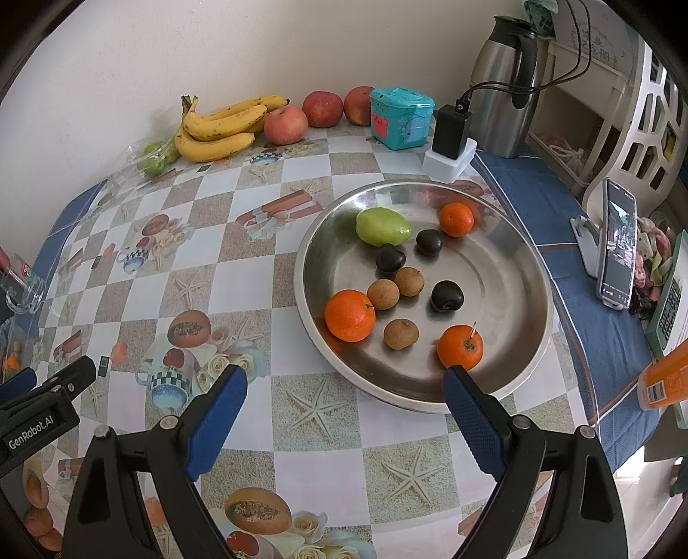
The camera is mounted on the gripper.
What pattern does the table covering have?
It has a checkered pattern printed with starfish, flowers and fruit.
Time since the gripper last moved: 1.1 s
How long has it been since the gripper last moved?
1.1 s
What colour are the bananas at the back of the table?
The bananas are yellow.
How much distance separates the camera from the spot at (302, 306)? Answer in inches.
7.7 in
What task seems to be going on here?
Picking or sorting fruit
